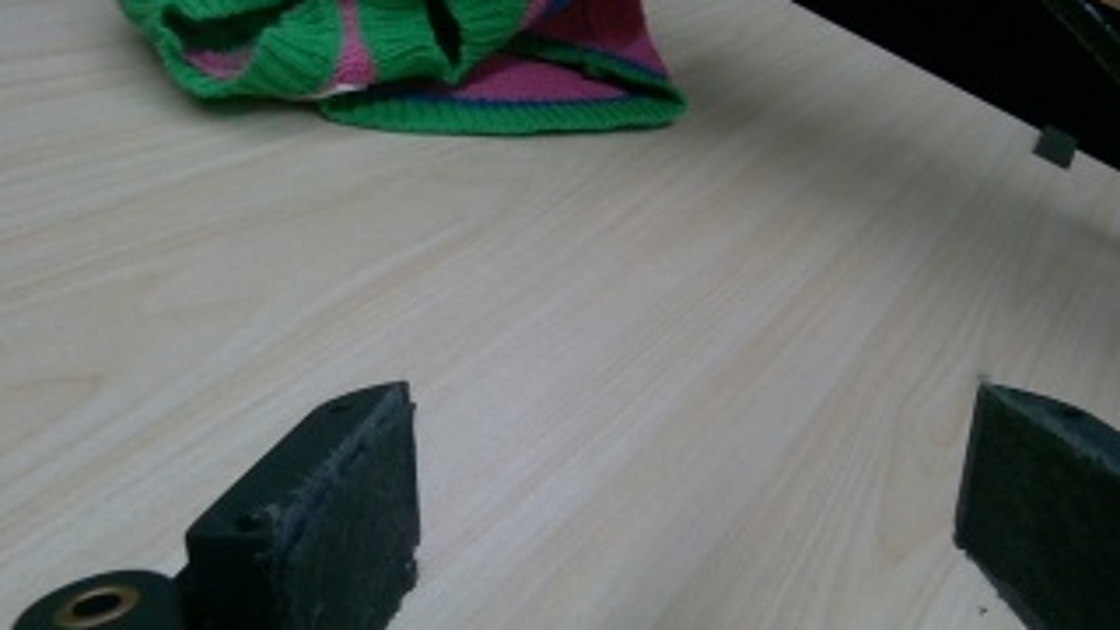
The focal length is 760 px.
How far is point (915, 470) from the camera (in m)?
0.22
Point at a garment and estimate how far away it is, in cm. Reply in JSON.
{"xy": [411, 40], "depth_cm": 25.7}
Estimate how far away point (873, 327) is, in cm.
26.2
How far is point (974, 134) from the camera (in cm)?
40.9
